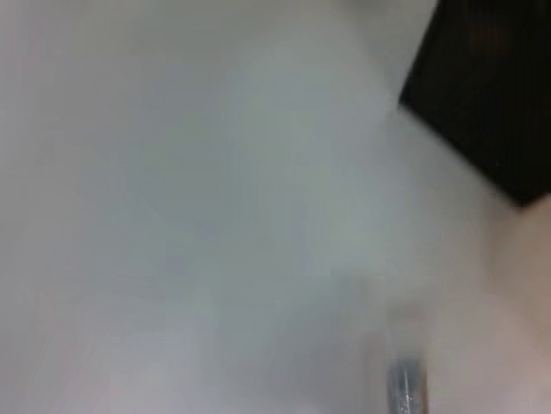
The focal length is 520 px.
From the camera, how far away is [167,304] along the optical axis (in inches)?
8.75

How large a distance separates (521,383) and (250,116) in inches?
6.26

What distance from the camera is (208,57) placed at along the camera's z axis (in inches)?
9.47

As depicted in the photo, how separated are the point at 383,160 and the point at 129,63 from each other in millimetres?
124

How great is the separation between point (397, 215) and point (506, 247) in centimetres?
4.7

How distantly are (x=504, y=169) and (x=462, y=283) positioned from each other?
0.164ft

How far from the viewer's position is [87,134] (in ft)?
0.78

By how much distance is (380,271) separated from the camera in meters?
0.22

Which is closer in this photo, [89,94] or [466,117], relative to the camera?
[466,117]

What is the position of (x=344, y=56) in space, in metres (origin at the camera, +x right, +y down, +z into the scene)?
(0.029, -0.069, 0.238)

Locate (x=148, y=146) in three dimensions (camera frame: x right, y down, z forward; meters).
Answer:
(-0.060, -0.028, 0.235)

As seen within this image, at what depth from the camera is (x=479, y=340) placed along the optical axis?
0.21 m

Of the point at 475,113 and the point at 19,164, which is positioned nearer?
the point at 475,113

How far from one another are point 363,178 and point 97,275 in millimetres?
122

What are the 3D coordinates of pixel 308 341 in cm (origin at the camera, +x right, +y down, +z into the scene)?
(1.1, 5.5, 21.7)

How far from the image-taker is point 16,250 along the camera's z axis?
0.749 ft

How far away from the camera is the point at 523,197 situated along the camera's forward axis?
8.33 inches

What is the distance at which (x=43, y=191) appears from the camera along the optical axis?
233mm

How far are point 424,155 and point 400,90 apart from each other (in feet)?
0.10

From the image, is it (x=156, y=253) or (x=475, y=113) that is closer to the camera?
(x=475, y=113)

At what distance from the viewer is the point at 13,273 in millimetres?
227
